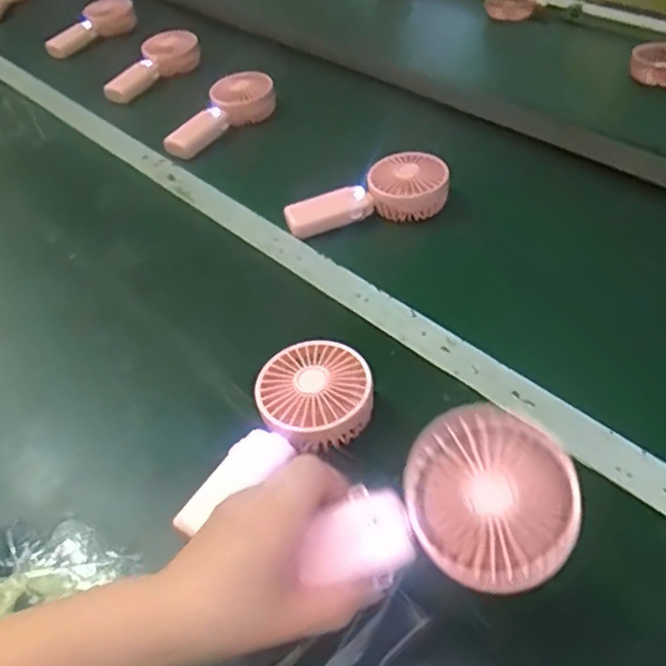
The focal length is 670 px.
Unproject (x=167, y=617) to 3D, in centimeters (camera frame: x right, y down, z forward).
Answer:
(-8.2, 14.1, 33.4)

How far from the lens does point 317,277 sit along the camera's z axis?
0.67 metres

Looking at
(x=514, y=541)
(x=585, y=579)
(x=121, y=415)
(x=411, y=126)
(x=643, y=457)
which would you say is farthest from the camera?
(x=411, y=126)

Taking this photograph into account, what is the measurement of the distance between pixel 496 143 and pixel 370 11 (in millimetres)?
679

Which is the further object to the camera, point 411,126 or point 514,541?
point 411,126

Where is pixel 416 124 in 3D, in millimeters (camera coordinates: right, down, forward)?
(105, -261, 846)

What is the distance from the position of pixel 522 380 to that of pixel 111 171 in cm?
55.0

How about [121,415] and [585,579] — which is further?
[121,415]

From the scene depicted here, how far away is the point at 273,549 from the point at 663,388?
55.3 centimetres

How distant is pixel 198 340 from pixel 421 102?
17.69 inches

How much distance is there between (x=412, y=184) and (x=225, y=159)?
323mm

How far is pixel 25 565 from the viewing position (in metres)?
0.46

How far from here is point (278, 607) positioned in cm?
34.0

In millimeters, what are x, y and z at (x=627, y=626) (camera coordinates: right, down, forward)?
(184, 183, 421)

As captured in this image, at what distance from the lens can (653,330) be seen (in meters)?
0.74

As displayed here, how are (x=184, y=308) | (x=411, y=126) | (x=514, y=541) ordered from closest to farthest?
(x=514, y=541) < (x=184, y=308) < (x=411, y=126)

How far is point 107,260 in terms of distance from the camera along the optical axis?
0.70m

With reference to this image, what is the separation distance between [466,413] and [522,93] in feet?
2.75

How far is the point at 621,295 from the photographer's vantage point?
0.75m

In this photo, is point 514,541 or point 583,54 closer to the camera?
point 514,541

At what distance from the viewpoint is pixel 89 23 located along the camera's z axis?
1.12m

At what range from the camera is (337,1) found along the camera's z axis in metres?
1.38

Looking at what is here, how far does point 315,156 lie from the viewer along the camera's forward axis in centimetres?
90.3
